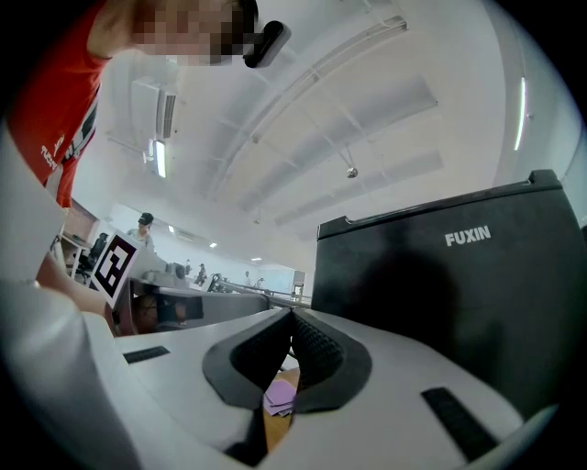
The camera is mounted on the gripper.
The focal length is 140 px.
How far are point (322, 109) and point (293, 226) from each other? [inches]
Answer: 170.2 in
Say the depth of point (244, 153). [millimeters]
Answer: 2509 mm
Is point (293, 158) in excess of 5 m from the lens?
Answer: no
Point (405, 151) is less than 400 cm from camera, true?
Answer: yes
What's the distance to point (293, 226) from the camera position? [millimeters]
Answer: 5745 mm
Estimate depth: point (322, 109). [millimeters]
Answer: 1791 mm
